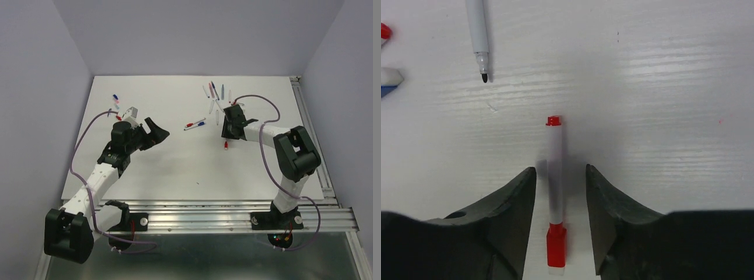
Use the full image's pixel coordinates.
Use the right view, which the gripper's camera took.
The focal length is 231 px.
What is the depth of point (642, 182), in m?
0.150
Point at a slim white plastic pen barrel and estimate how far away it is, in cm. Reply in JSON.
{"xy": [554, 169], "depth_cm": 15.0}
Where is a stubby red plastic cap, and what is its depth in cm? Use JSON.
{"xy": [556, 238], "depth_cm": 15.7}
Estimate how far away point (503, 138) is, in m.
0.153
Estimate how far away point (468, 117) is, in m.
0.152
